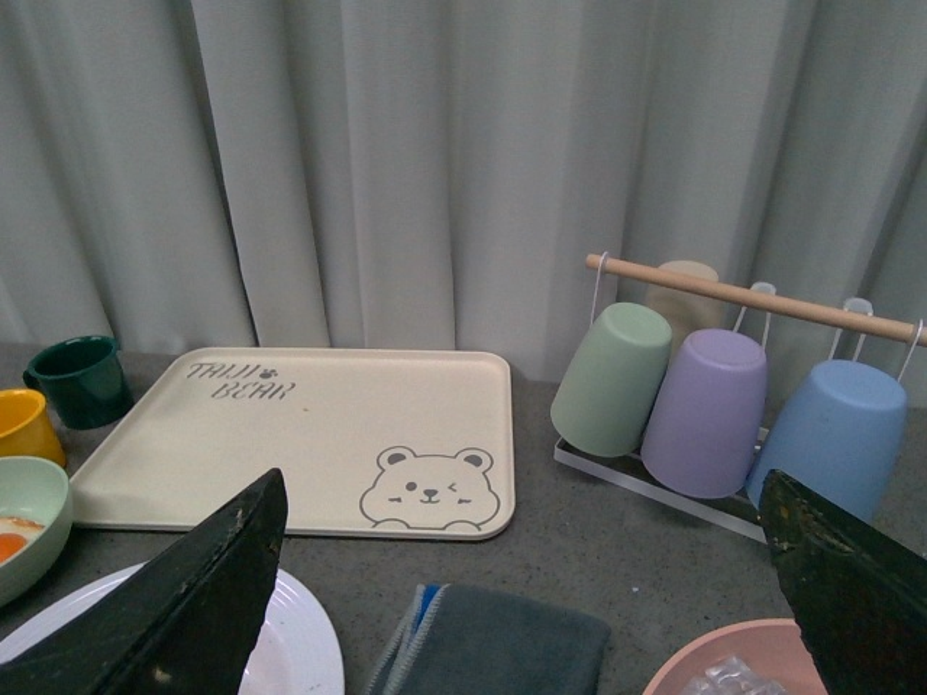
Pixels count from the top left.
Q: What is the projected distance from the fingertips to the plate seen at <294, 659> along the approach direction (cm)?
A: 12.8 cm
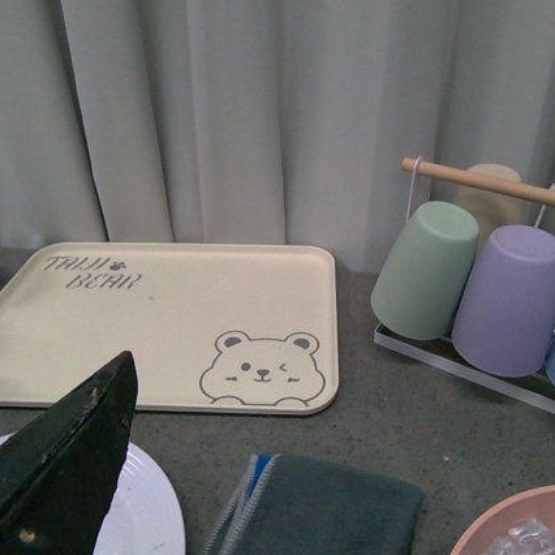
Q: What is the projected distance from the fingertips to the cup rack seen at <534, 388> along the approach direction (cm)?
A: 25.6 cm
